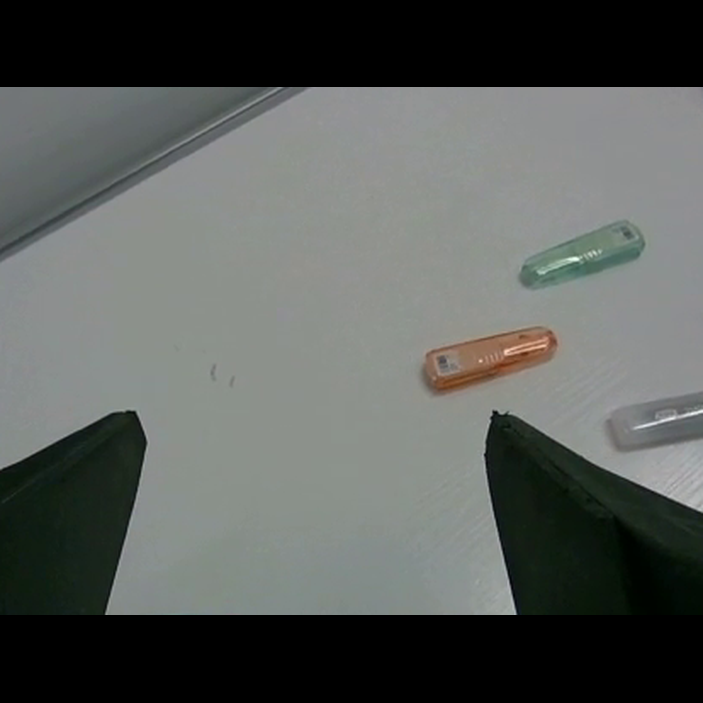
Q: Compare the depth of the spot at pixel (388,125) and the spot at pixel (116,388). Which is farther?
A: spot at pixel (388,125)
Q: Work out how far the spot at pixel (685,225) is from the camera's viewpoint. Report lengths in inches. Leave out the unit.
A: 18.5
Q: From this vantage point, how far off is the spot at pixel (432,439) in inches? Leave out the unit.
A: 16.1
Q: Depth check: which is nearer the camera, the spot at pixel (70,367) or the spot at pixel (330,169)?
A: spot at pixel (70,367)
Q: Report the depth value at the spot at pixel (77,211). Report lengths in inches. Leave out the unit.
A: 23.3
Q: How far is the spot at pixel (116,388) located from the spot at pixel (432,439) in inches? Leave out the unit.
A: 8.8
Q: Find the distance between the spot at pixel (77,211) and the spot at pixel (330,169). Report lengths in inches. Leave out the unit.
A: 9.2
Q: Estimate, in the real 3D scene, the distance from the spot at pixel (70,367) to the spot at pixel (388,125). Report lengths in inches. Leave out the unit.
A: 12.9
